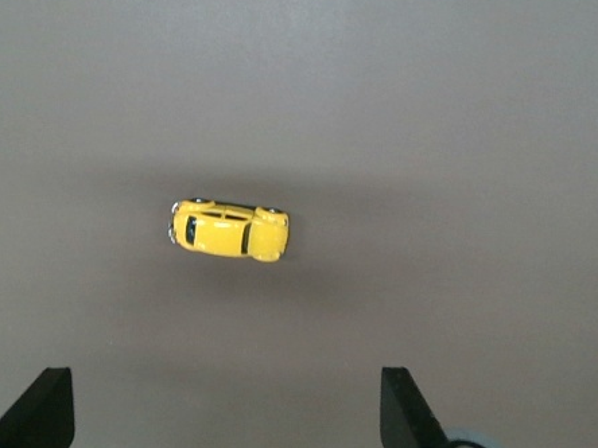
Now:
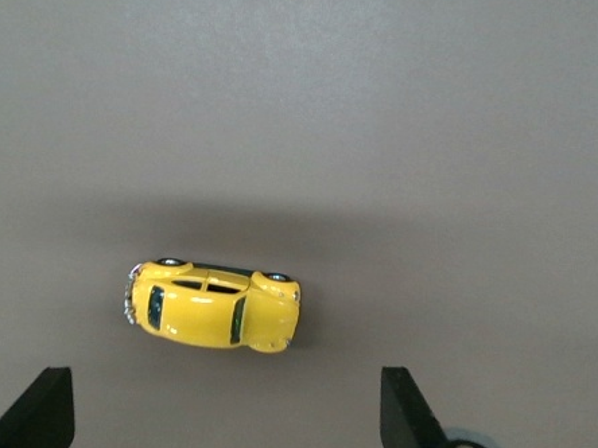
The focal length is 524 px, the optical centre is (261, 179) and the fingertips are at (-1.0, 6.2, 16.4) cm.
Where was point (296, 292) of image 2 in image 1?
[286, 220]
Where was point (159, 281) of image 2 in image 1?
[193, 213]
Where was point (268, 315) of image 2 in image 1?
[266, 236]
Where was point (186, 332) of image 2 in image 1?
[211, 247]
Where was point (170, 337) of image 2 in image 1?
[201, 250]
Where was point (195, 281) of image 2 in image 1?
[217, 212]
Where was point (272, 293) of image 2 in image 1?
[269, 221]
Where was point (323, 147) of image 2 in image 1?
[305, 120]
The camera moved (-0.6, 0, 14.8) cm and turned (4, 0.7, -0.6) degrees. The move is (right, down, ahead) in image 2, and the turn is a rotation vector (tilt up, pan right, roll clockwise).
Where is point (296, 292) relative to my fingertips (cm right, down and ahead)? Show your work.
Same point in image 1: (286, 220)
Lens distortion: small
With the camera's turn undone = (286, 220) rotated by (-4, -0.7, 0.6) degrees = (279, 257)
Shift in y = 257 - 292 = -35 px
Pixels from centre = 257 - 179 = 78 px
Depth = (focal length × move down - pixels from centre × move ahead) / shift = (524 × 0 - 78 × 14.8) / (-35) = (0 - 1154.4) / (-35) = -1154.4 / (-35) = 33.0 cm
Right of the camera = (x - centre x) × depth / focal length = (296 - 261) × 33.0 / 524 = 2.2 cm
Down from the camera = (y - centre y) × depth / focal length = (292 - 179) × 33.0 / 524 = 7.1 cm
Offset = (right, down, depth) - fingertips = (2.2, 7.1, 33.0) - (-1.0, 6.2, 16.4) = (3.2, 0.9, 16.6) cm
Between the fingers? no
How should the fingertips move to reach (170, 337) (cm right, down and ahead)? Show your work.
Same point in image 1: (201, 250)
Lens distortion: small
With the camera's turn undone = (201, 250) rotated by (-4, -0.7, 0.6) degrees = (193, 287)
Shift in y = 287 - 337 = -50 px
Pixels from centre = 287 - 179 = 108 px
Depth = (focal length × move down - pixels from centre × move ahead) / shift = (524 × 0 - 108 × 14.8) / (-50) = (0 - 1598.4) / (-50) = -1598.4 / (-50) = 32.0 cm
Right of the camera = (x - centre x) × depth / focal length = (170 - 261) × 32.0 / 524 = -5.6 cm
Down from the camera = (y - centre y) × depth / focal length = (337 - 179) × 32.0 / 524 = 9.6 cm
Offset = (right, down, depth) - fingertips = (-5.6, 9.6, 32.0) - (-1.0, 6.2, 16.4) = (-4.6, 3.4, 15.6) cm
Between the fingers? no
